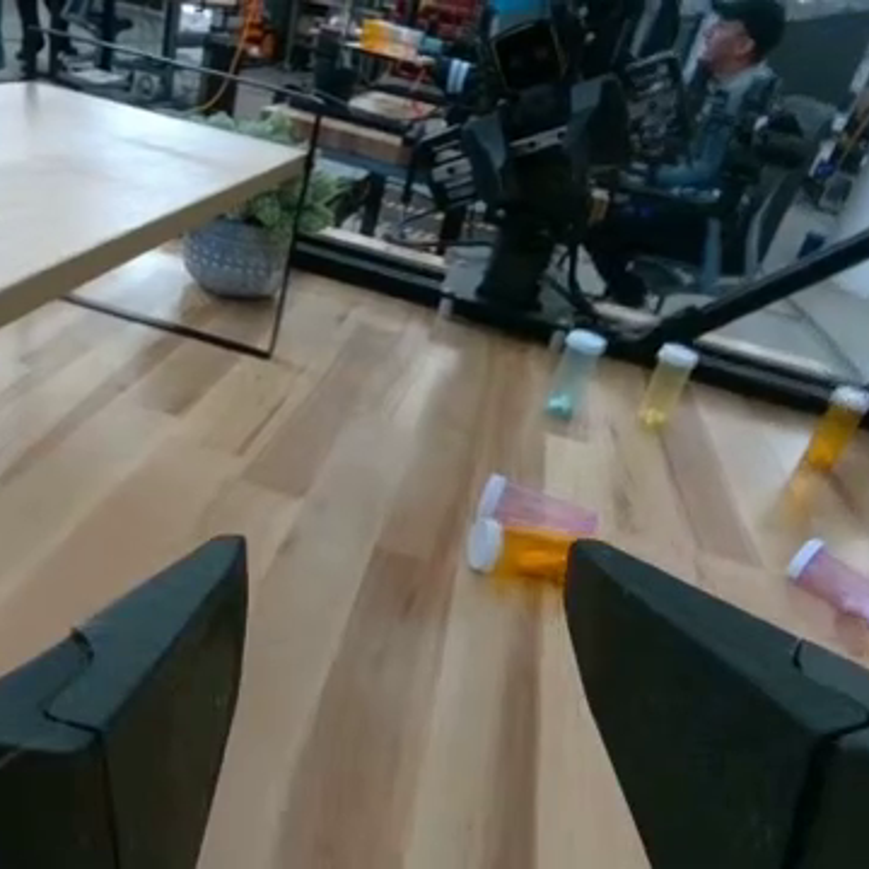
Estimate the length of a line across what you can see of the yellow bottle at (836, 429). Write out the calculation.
True size ≈ 6.7 cm
Edge pixels: (816, 468), (858, 390)
Size in pixels = sqrt((858 - 816)^2 + (468 - 390)^2) = 89 px
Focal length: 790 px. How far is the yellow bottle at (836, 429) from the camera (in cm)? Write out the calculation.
Depth = focal length * true size / size in pixels = 790 * 6.7 / 89 = 59.5 cm
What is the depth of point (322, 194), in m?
0.635
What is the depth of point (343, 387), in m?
0.553
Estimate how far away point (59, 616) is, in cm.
31.8
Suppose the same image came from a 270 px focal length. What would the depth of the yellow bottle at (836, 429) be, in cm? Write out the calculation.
Depth = focal length * true size / size in pixels = 270 * 6.7 / 89 = 20.3 cm
